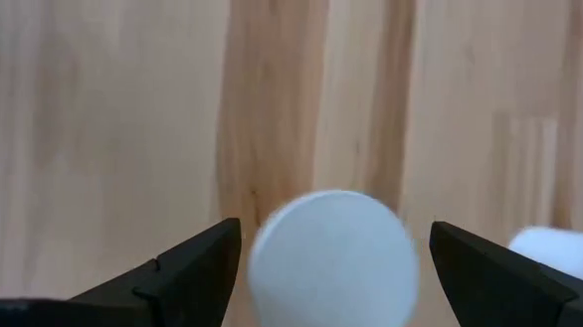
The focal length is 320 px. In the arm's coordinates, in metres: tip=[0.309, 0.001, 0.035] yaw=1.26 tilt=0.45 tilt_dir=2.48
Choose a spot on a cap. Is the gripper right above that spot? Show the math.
Cap: pixel (333, 268)
Going straight down, the gripper lands at: (341, 238)
Error right in the image ~ -0.009 m
Error up in the image ~ -0.005 m
Image right, in the arm's axes = (cos(yaw), sin(yaw)) = (cos(1.26), sin(1.26)) = (0.306, 0.952)
Image up, in the arm's axes = (-sin(yaw), cos(yaw)) = (-0.952, 0.306)
Move = error right * image right + error up * image up = -0.009 * (0.306, 0.952) + (-0.005) * (-0.952, 0.306) = (0.002, -0.010) m
Goal = tip + move = (0.309, 0.001) + (0.002, -0.010) = (0.311, -0.009) m
Distance to move = sqrt(0.002**2 + (-0.010)**2) = 0.010 m
Lined up (within 0.02 m)? 0.010 < 0.02, so yes
